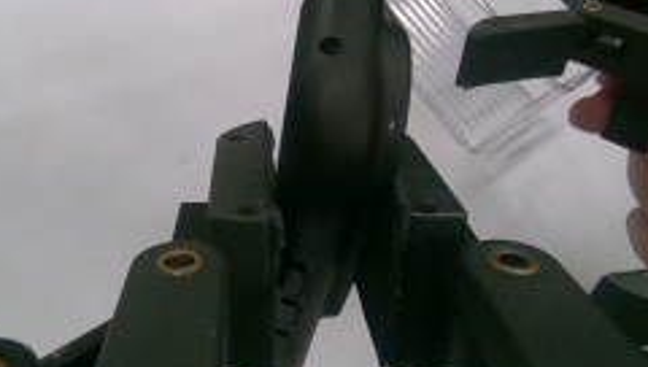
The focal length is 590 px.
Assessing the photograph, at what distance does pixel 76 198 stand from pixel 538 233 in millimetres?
268

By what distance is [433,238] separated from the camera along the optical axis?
8.1cm

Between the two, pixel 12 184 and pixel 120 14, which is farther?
pixel 120 14

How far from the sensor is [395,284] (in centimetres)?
8.5

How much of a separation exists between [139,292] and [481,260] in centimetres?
4.2

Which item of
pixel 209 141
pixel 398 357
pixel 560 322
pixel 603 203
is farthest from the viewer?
pixel 603 203

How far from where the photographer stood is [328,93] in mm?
83

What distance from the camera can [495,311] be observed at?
0.219ft

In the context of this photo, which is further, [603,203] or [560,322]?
[603,203]

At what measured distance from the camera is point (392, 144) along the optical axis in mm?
87

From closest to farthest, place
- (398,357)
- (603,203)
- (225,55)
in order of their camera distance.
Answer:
(398,357) → (225,55) → (603,203)

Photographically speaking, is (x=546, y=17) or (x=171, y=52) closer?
(x=546, y=17)

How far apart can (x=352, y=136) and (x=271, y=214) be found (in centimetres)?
1.6

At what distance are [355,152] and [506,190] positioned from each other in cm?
31.1

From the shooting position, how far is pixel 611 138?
236 mm

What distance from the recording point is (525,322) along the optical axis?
65mm

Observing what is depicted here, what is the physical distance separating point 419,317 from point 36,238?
0.633 ft

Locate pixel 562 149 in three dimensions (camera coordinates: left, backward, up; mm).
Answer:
(-160, -422, 24)

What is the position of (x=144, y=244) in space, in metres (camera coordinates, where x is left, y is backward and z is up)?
(0.079, -0.248, -0.027)

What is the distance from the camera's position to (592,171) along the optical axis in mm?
427

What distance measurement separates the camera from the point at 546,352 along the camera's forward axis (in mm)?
60

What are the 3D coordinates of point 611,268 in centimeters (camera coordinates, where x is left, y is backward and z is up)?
(-17.5, -38.9, -5.2)
